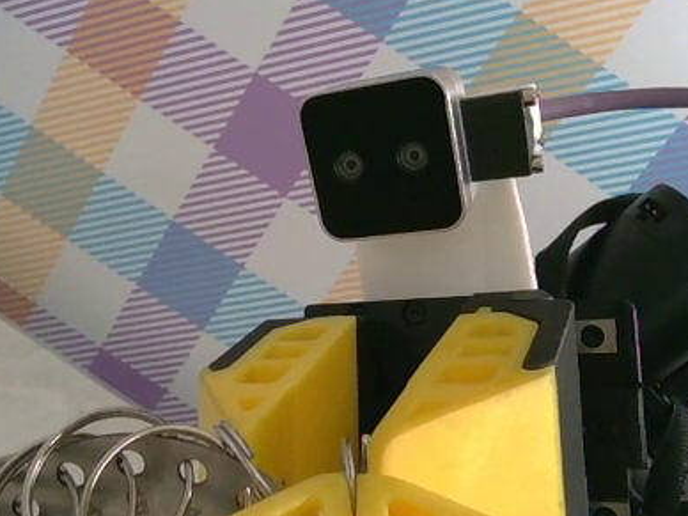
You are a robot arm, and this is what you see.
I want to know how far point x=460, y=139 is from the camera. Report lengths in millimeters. 184
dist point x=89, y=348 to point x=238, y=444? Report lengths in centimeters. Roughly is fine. 72
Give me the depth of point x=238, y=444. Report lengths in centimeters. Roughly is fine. 11
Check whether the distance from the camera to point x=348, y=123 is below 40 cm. yes
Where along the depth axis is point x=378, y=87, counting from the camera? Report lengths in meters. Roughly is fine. 0.18
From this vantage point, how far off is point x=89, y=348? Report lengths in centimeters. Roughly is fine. 78
